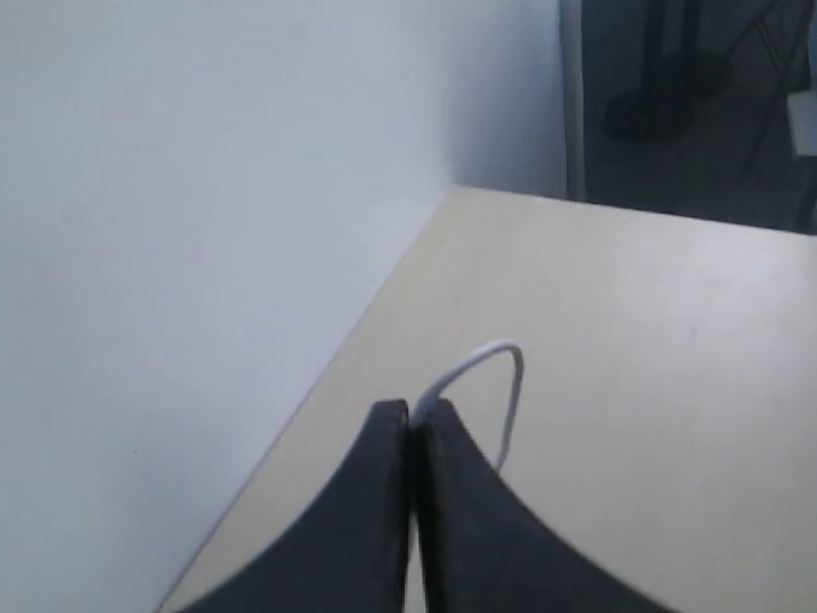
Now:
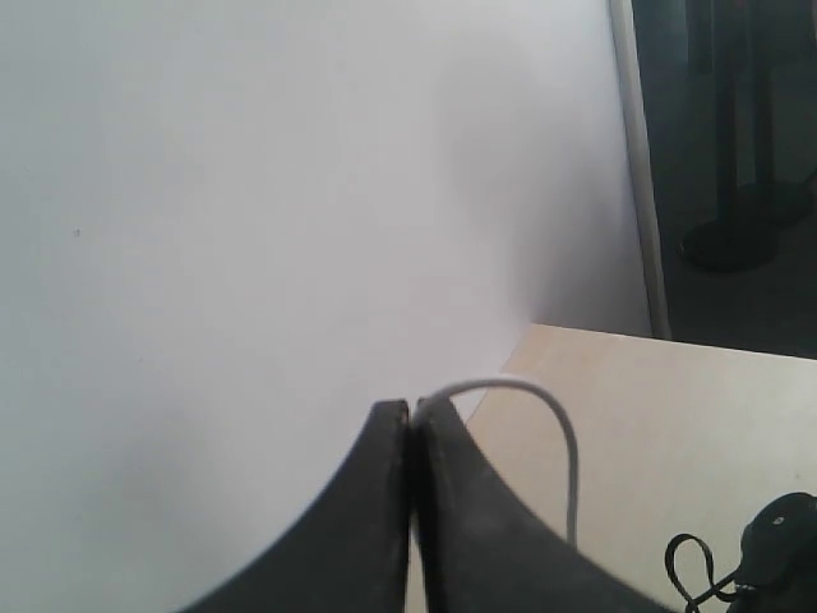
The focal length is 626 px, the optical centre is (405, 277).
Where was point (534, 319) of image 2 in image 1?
[455, 180]
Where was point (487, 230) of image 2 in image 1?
[411, 82]
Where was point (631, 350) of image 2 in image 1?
[550, 214]
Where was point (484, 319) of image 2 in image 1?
[406, 181]
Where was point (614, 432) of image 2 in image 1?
[529, 293]
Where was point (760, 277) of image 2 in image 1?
[673, 148]
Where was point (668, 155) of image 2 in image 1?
[598, 18]
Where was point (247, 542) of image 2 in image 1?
[153, 403]
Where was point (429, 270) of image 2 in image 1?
[348, 123]
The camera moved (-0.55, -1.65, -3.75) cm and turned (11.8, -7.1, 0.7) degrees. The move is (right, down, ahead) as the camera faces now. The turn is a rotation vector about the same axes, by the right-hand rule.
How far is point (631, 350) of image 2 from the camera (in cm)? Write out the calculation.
Match in image 1: (550, 214)
Lens distortion: small
With the camera's turn undone = (550, 214) rotated by (-11.8, 7.1, -0.7) degrees = (635, 341)
Shift in y = 341 - 350 = -9 px, too small to triangulate
Depth by eye ~ 96.9 cm
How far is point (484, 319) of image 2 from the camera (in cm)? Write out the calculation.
Match in image 1: (406, 181)
Lens distortion: small
With the camera's turn undone = (406, 181) rotated by (-11.8, 7.1, -0.7) degrees = (483, 310)
Shift in y = 310 - 319 = -9 px, too small to triangulate
Depth by eye ~ 94.0 cm
